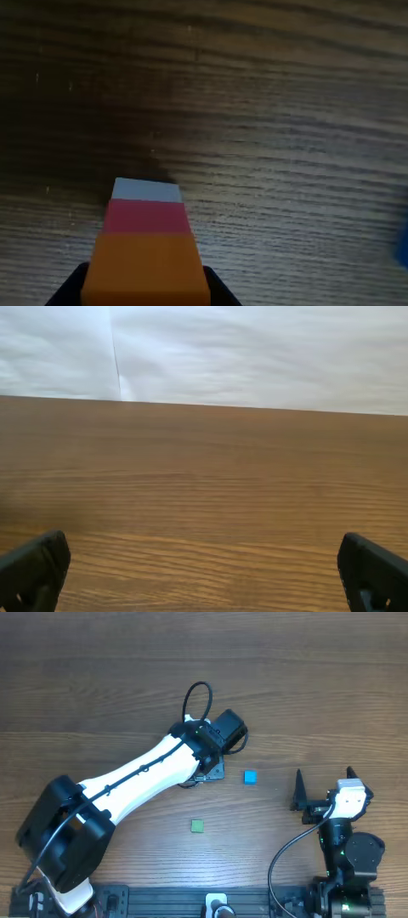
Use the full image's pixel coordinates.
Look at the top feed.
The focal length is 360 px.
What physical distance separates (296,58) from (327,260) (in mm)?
89

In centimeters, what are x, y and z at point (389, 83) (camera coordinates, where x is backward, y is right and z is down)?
(-15.3, 7.0, -2.7)

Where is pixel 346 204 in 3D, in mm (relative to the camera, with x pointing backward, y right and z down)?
(-164, 59, 22)

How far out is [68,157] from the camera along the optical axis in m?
0.14

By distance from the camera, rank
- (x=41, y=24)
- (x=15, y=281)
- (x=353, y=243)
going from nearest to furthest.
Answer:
(x=41, y=24) < (x=15, y=281) < (x=353, y=243)

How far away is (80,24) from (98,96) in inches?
1.08

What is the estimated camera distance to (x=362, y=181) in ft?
0.53

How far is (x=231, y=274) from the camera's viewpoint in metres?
0.16

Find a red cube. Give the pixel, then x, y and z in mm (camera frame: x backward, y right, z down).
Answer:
(148, 218), at (-105, -17, 19)

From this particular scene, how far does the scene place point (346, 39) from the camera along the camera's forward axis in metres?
0.15

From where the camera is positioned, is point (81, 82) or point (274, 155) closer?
point (81, 82)

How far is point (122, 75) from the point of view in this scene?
135 millimetres

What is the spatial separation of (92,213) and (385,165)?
12.2cm

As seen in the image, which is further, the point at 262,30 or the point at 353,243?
the point at 353,243

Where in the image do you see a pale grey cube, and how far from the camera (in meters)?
(149,190), 0.136 meters

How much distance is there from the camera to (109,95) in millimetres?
136

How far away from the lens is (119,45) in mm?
132

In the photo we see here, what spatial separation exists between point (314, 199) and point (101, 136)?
0.09 m

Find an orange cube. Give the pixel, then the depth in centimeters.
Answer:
[145, 276], 7.5 centimeters

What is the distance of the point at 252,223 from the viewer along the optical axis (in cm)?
15.9
